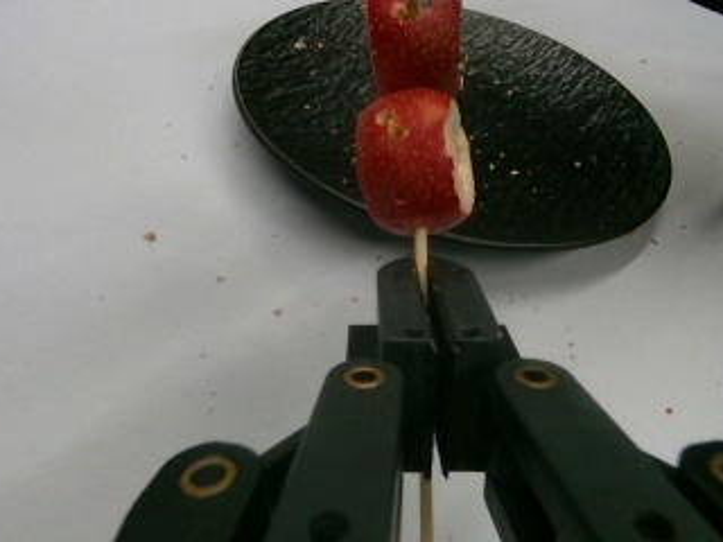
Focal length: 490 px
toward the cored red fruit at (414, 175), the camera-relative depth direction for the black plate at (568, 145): closer
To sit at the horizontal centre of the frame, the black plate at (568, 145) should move left.
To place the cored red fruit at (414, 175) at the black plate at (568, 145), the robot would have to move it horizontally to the right in the image.
